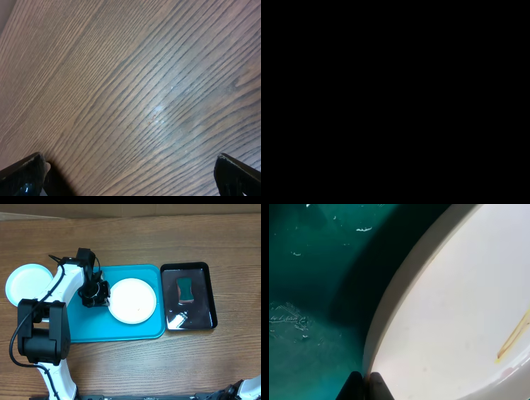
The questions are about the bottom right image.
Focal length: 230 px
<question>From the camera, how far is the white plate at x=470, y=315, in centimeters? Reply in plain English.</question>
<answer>The white plate at x=470, y=315 is at a depth of 13.1 centimeters.</answer>
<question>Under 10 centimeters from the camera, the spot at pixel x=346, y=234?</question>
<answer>yes</answer>
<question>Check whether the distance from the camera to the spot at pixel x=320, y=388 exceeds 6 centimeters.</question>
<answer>yes</answer>
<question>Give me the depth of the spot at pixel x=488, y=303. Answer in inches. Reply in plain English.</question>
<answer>From where the picture was taken, the spot at pixel x=488, y=303 is about 5.3 inches away.</answer>
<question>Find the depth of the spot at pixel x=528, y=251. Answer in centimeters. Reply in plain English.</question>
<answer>The spot at pixel x=528, y=251 lies at roughly 12.7 centimeters from the camera.</answer>
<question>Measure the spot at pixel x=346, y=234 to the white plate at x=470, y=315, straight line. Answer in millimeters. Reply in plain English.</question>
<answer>The 3D distance between the spot at pixel x=346, y=234 and the white plate at x=470, y=315 comes to 81 millimeters.</answer>
